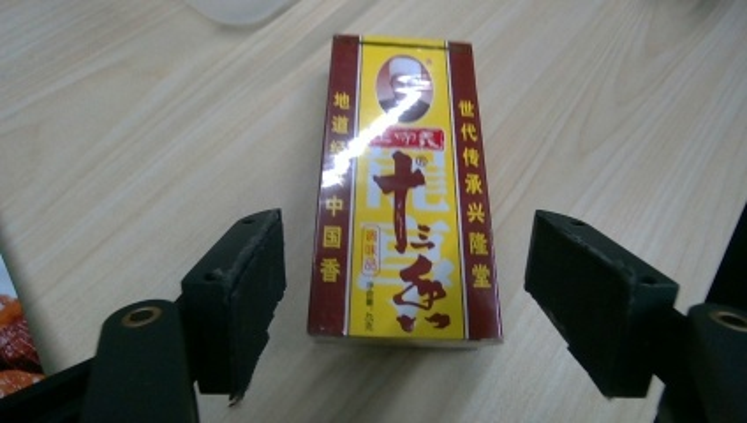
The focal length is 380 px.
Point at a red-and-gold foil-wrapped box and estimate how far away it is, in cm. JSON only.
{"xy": [406, 288], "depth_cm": 11.7}
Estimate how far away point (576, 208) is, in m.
0.16
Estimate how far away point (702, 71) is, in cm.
20.0
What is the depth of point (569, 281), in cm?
8.5
